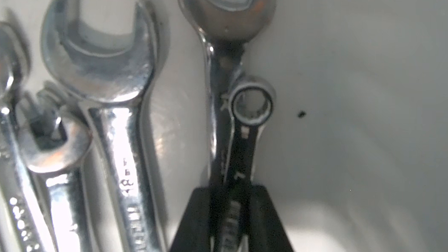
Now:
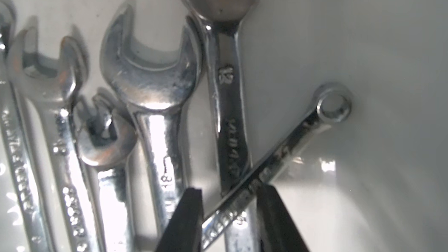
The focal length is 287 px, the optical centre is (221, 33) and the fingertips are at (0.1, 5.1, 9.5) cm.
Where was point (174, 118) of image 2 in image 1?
[134, 111]
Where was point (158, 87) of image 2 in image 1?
[111, 76]
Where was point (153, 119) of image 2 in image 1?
[108, 113]
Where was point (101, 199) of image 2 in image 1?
[53, 211]
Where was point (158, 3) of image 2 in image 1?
out of view
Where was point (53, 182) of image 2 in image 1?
out of view
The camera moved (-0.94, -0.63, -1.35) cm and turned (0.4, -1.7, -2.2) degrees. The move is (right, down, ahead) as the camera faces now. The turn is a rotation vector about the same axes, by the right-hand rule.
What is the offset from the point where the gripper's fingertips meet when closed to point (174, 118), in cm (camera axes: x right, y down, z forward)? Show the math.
Match in image 1: (134, 111)
Lens distortion: small
Without the rotation = (134, 111) rotated by (-0.4, 1.7, 2.2) degrees = (140, 109)
Parallax in x = 140 - 174 = -34 px
Pixels from centre = 140 - 221 = -81 px
Depth = (focal length · move right - pixels from centre · move ahead) / parallax = (287 · (-0.94) - (-81) · (-1.35)) / (-34) = (-269.78 - 109.35) / (-34) = -379.13 / (-34) = 11.2 cm
Right of the camera ≈ -1.8 cm
Down from the camera ≈ 3.1 cm
From the fingertips = (right, down, depth) - fingertips = (-1.8, 3.1, 11.2) - (0.1, 5.1, 9.5) = (-1.9, -2.0, 1.7) cm
Would the fingertips close on that exact spot? no
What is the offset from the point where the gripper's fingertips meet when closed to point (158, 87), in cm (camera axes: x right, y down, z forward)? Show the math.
Match in image 1: (111, 76)
Lens distortion: small
Without the rotation = (111, 76) rotated by (-0.4, 1.7, 2.2) degrees = (119, 74)
Parallax in x = 119 - 158 = -39 px
Pixels from centre = 119 - 221 = -102 px
Depth = (focal length · move right - pixels from centre · move ahead) / parallax = (287 · (-0.94) - (-102) · (-1.35)) / (-39) = (-269.78 - 137.7) / (-39) = -407.48 / (-39) = 10.4 cm
Right of the camera = (x - centre x) · depth / focal length = (158 - 221) · 10.4 / 287 = -2.3 cm
Down from the camera = (y - centre y) · depth / focal length = (87 - 33) · 10.4 / 287 = 2.0 cm
From the fingertips = (right, down, depth) - fingertips = (-2.3, 2.0, 10.4) - (0.1, 5.1, 9.5) = (-2.4, -3.1, 0.9) cm
Would the fingertips close on that exact spot? no
